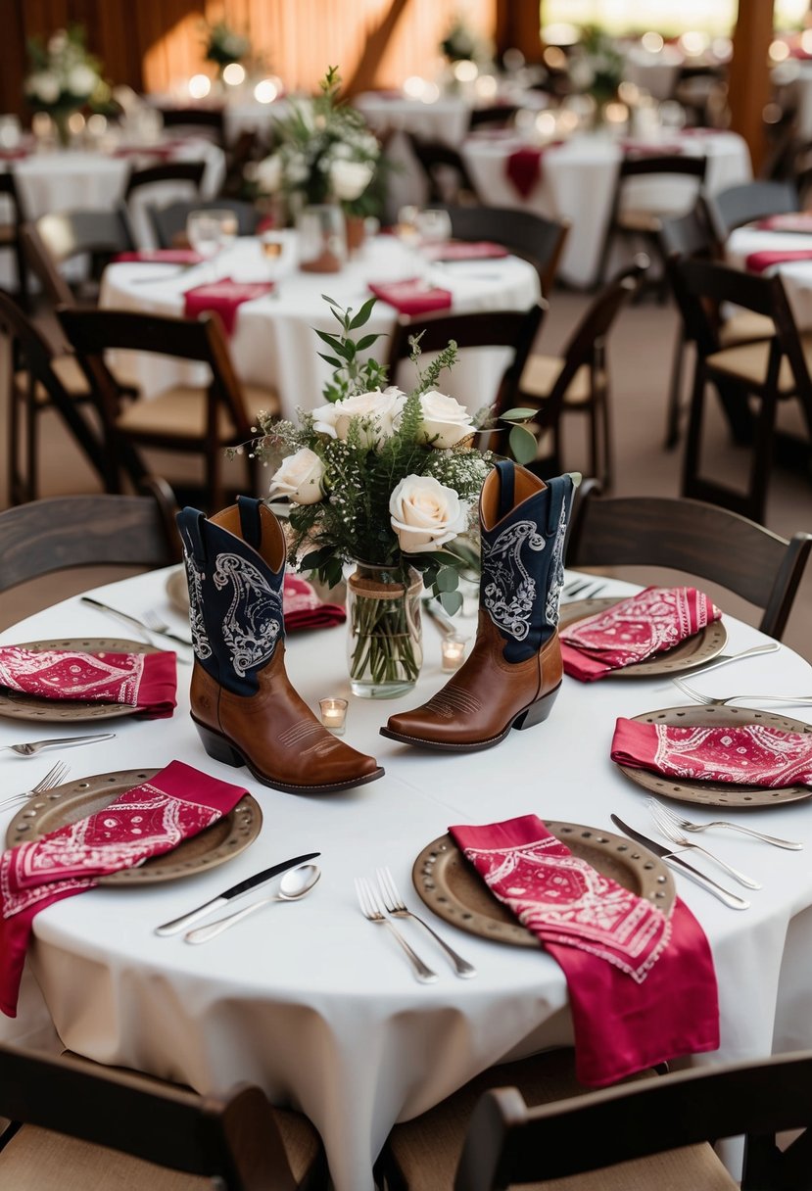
Q1. Estimate the physical length of the chair seat cushion at pixel (189,413) from the picture. Answer in m. Return JSON.
A1. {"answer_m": 0.41}

Q2. Tell me the distance between the hammered metal charger plate at pixel (496,919) and the chair seat cushion at pixel (189,413). Answer in m. Return JSON.
A2. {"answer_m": 2.95}

Q3. Could a parallel gripper set to 0.08m close around the folded napkin at pixel (603,950)? Return JSON.
A3. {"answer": false}

